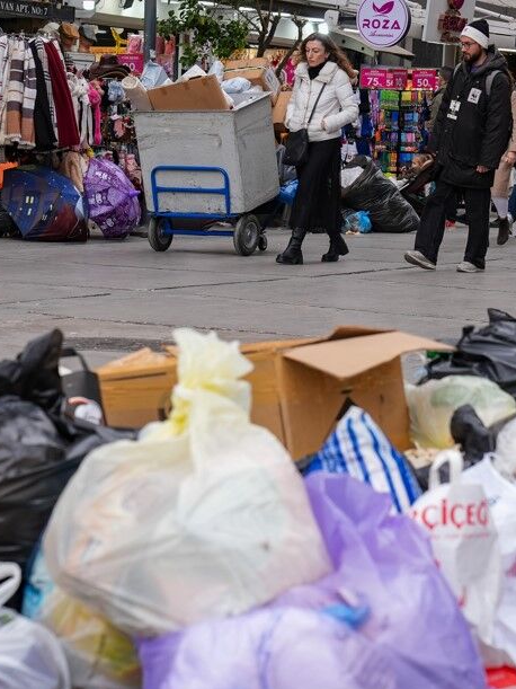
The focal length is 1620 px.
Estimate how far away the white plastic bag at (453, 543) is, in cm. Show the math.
Opposite edges: (449, 450), (485, 637)
True size ≈ 39.2 cm
Apparent size = sqrt((485 - 449)^2 + (637 - 450)^2) = 190 px
Distance from the camera = focal length * true size / apparent size = 1620 * 39.2 / 190 = 334.2 cm
